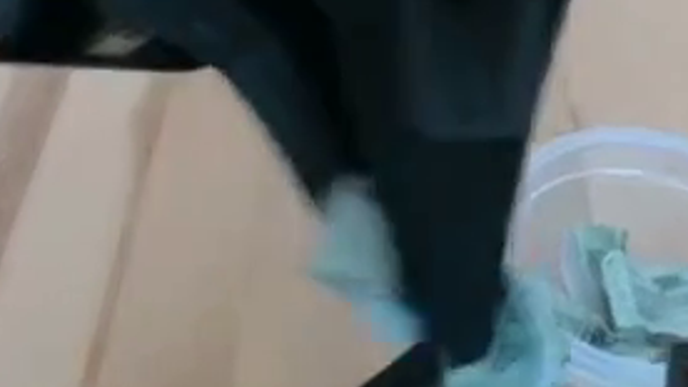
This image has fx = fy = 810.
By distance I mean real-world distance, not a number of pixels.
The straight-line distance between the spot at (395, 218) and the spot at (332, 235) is 0.5 inches.
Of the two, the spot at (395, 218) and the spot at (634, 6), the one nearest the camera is the spot at (395, 218).
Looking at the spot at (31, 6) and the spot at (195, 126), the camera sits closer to the spot at (31, 6).
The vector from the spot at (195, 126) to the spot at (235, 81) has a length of 9.5 inches.
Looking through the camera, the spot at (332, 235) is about 5.1 inches away.
